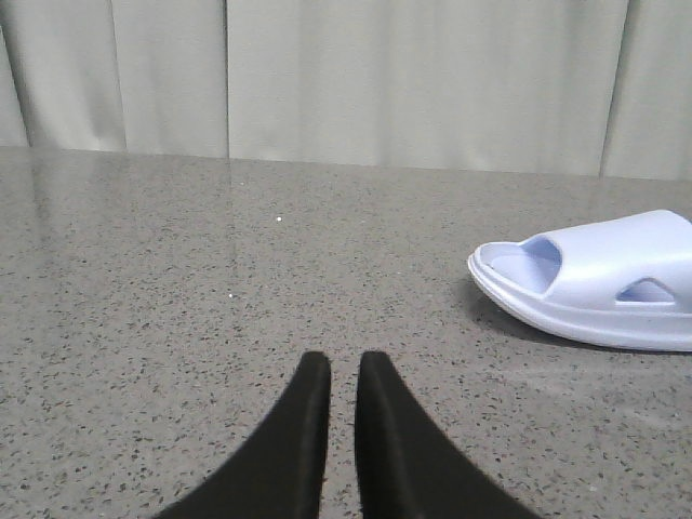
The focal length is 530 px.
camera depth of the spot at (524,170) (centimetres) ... 63.2
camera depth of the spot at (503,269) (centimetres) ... 32.8
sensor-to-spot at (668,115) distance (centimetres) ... 60.3
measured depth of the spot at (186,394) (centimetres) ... 24.6
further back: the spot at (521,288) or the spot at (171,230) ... spot at (171,230)
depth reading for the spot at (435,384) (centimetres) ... 26.0
